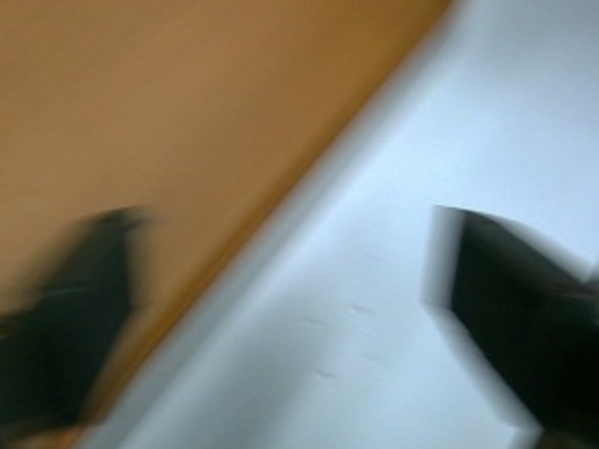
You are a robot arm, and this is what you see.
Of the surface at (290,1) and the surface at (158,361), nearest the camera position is the surface at (158,361).
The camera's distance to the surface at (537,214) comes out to 6.8 in.
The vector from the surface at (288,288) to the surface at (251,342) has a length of 0.8 in.
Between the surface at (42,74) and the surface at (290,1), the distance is 3.7 in.
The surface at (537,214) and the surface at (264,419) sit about 4.6 in from each other.
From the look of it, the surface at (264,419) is 5.1 in from the camera.
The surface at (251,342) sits 5.3 in from the camera.
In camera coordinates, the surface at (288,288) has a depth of 5.6 in.
